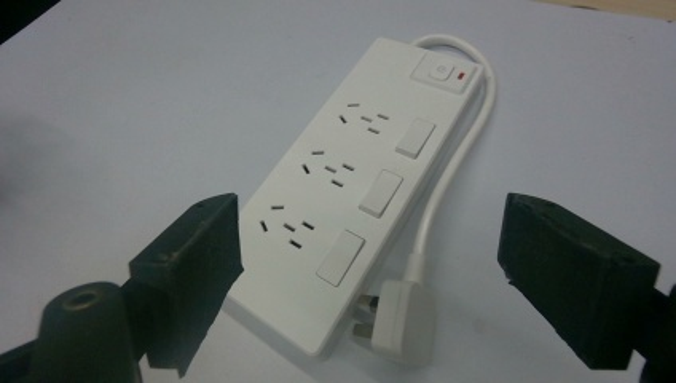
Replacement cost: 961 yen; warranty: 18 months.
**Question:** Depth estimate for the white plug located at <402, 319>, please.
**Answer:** 15.6 cm.

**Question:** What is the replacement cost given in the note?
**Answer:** 961 yen

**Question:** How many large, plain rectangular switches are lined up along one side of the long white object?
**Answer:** Three switches

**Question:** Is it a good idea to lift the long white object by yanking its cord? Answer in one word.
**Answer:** No

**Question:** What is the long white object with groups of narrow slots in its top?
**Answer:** It is a power strip with several sockets.

